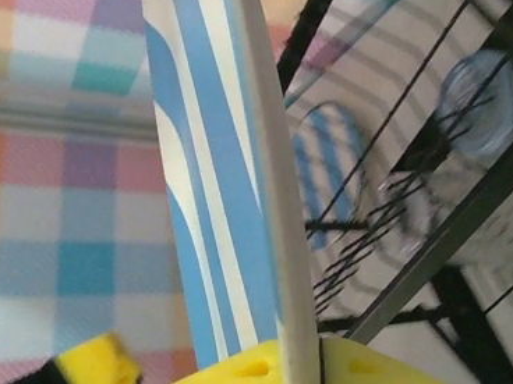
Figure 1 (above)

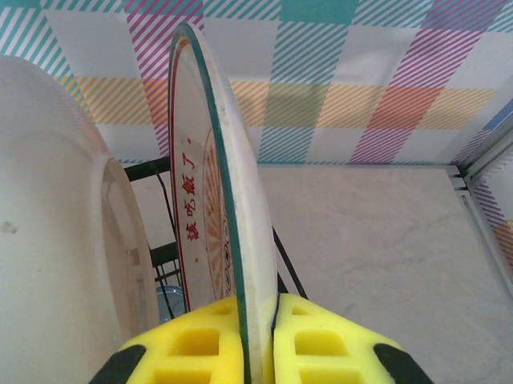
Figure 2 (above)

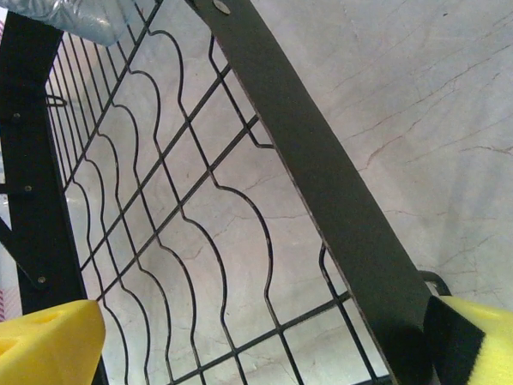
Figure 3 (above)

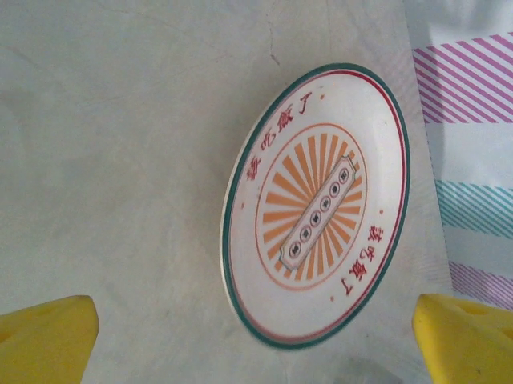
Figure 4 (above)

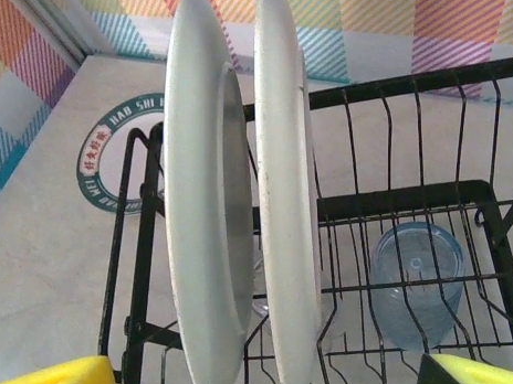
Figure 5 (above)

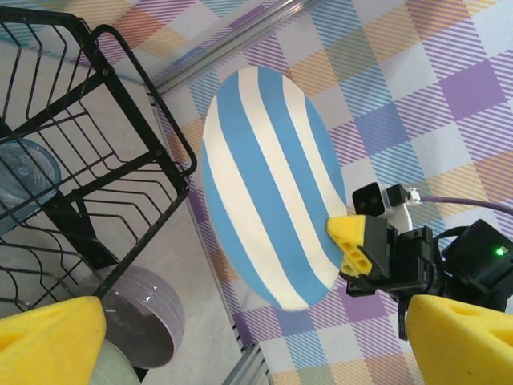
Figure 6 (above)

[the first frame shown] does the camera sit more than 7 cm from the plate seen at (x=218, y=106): Yes
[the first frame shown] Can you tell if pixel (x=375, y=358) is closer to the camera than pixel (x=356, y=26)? Yes
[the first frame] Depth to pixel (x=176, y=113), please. 16.5 cm
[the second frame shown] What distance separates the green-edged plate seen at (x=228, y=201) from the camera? 6.5 cm
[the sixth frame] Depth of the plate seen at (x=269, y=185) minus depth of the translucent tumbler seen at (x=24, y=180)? -4.6 cm
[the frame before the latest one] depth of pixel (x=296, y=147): 14.4 cm
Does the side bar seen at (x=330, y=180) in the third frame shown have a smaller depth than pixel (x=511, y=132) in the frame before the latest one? Yes
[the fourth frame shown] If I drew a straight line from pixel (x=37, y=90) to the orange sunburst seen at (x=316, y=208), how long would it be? 18.5 cm
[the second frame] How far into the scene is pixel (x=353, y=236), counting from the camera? 50.9 cm
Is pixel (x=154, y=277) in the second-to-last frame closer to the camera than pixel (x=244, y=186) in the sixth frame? No
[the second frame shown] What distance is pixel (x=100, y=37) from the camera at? 37.3 cm
